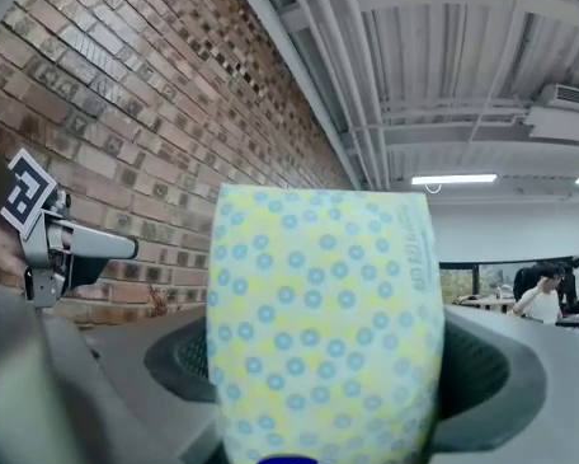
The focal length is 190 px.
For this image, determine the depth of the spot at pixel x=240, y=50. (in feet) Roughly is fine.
2 ft
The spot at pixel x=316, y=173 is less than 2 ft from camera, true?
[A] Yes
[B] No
B
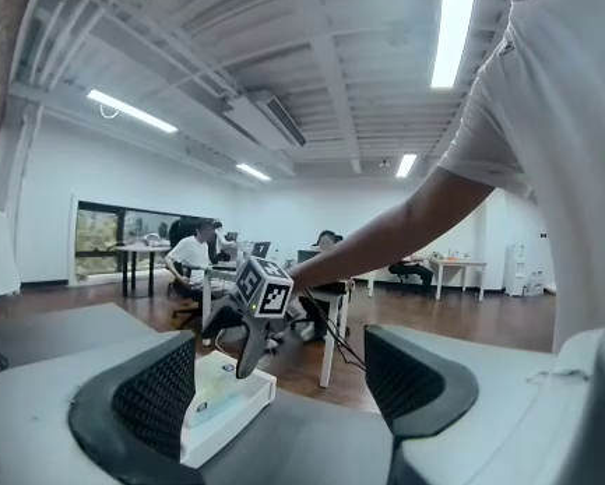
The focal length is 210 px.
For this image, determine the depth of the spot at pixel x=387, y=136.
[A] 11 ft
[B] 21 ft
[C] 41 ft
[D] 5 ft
A
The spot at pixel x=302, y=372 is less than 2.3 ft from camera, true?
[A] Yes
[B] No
B
